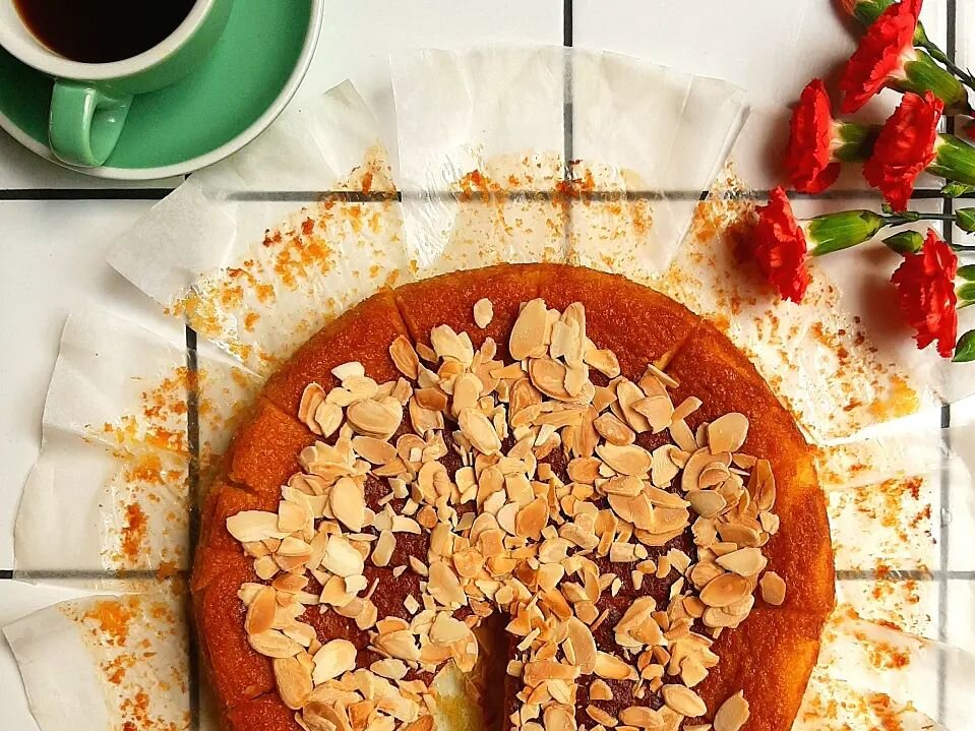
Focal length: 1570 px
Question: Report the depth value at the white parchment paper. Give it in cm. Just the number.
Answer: 61.1

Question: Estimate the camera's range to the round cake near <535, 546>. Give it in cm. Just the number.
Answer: 57.3

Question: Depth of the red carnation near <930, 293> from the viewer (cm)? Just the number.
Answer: 56.8

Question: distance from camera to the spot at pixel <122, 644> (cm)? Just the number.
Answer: 60.6

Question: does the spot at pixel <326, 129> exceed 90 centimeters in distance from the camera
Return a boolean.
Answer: False

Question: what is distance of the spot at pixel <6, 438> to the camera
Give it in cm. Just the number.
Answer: 61.0

